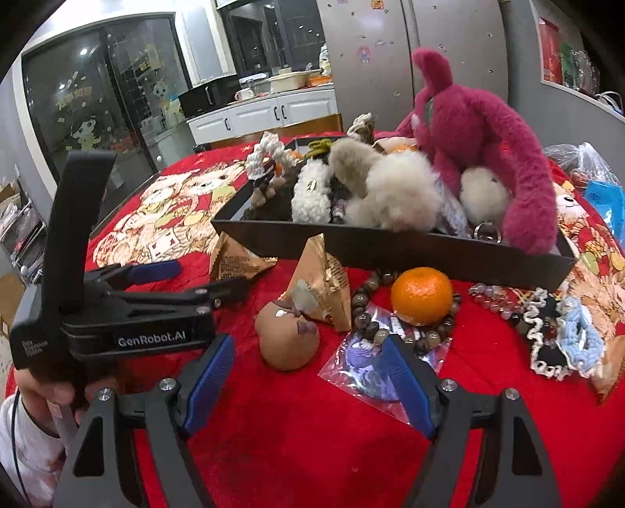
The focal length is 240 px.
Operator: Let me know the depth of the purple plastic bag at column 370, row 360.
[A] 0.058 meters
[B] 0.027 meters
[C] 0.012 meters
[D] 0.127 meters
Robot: [D]
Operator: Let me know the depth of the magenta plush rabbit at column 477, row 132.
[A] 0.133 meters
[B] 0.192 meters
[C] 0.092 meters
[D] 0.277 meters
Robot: [A]
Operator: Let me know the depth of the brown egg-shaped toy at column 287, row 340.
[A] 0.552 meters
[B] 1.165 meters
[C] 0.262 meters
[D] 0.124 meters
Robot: [D]
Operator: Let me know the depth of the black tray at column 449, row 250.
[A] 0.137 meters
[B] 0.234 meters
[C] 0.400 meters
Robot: [A]
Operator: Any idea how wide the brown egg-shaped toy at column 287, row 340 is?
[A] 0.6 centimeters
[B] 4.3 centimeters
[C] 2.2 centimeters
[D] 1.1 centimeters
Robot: [B]
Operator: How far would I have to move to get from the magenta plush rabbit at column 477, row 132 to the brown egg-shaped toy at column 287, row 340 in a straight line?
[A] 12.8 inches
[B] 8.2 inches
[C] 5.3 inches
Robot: [B]
